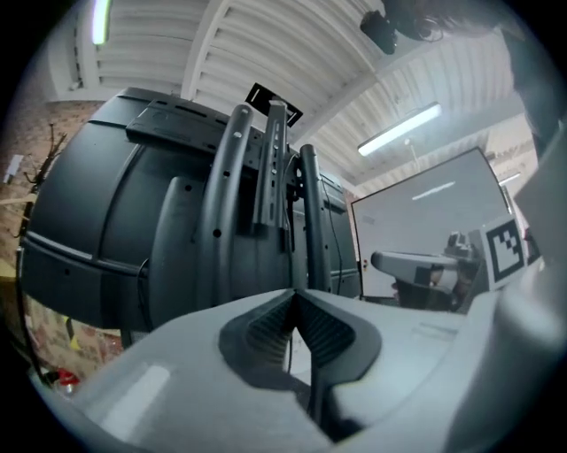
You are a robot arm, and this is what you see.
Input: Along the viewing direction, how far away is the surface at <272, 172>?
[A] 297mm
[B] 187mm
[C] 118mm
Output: [A] 297mm
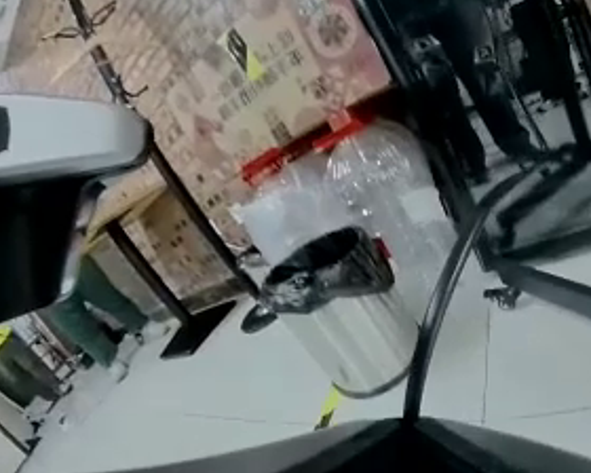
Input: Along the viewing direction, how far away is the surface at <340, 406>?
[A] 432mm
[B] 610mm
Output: [B] 610mm
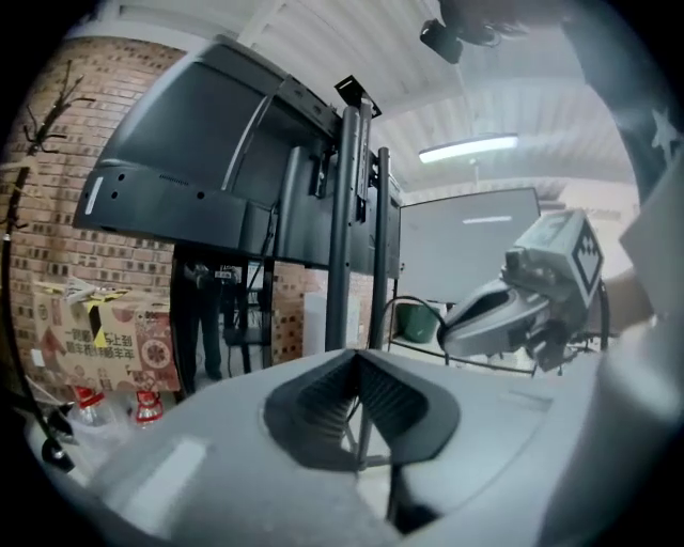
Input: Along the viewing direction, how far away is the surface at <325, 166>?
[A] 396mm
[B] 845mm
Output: [A] 396mm
